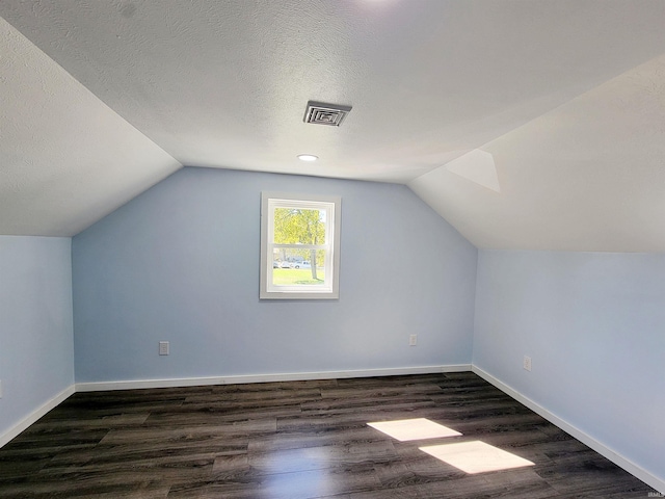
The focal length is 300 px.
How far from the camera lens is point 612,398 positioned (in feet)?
6.68

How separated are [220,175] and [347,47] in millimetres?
2107

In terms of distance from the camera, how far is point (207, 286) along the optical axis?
285 centimetres

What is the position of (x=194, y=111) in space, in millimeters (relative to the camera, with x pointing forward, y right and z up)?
(1600, -743, 743)

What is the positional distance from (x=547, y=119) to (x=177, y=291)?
120 inches

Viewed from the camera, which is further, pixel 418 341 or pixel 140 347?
pixel 418 341

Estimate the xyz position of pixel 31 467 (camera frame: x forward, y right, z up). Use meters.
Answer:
(1.80, -1.83, -1.32)

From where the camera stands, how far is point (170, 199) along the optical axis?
2762 millimetres

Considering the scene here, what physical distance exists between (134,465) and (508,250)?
3.48m

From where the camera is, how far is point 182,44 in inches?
41.7

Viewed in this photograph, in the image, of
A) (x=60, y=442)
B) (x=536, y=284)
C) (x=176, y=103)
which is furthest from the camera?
(x=536, y=284)

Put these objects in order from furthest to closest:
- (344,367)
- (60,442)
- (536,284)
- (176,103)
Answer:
1. (344,367)
2. (536,284)
3. (60,442)
4. (176,103)

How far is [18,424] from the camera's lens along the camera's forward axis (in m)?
2.09

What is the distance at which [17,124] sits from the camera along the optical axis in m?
1.24

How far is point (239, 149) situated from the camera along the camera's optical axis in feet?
7.27

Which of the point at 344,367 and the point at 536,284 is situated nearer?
the point at 536,284

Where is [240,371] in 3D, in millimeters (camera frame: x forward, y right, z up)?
(2955, -917, -1218)

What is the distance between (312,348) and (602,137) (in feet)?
8.95

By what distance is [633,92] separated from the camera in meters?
1.15

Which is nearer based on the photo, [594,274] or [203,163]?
[594,274]

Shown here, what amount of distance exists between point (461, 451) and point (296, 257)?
2148mm

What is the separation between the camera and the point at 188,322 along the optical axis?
2834 mm

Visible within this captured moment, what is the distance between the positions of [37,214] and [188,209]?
103 cm
